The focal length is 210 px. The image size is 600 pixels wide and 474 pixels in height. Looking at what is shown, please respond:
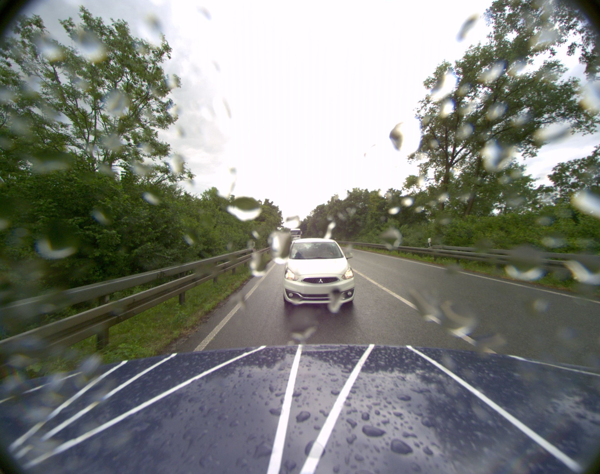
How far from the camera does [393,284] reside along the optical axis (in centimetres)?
705

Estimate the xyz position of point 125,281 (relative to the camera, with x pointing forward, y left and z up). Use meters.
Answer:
(6.68, 5.59, -1.32)

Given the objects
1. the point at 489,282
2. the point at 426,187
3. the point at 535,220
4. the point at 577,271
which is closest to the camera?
the point at 577,271

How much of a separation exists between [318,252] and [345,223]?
35.4m

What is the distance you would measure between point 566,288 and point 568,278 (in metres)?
0.38

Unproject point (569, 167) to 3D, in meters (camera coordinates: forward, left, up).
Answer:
(23.88, -30.37, 8.12)

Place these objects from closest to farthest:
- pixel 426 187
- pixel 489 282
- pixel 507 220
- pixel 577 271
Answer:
pixel 577 271
pixel 489 282
pixel 507 220
pixel 426 187

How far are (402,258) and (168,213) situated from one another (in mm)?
13246

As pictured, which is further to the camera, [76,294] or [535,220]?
[535,220]

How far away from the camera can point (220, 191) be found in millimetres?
36473

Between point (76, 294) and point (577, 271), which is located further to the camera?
point (577, 271)

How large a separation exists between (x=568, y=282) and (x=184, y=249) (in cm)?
1234

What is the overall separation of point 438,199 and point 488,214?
5581mm

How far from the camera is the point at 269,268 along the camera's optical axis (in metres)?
11.4

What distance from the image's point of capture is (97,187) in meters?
5.35

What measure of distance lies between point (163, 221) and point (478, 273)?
38.0ft

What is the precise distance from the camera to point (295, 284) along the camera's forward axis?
4641 millimetres

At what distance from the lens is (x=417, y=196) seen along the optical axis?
3064 centimetres

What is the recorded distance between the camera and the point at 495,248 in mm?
10093

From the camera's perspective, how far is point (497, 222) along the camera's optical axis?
35.6 ft

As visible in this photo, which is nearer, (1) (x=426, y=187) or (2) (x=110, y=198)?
(2) (x=110, y=198)

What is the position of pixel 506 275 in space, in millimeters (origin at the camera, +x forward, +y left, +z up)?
(8108, -7893, -1395)

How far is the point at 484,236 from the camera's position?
11634 mm
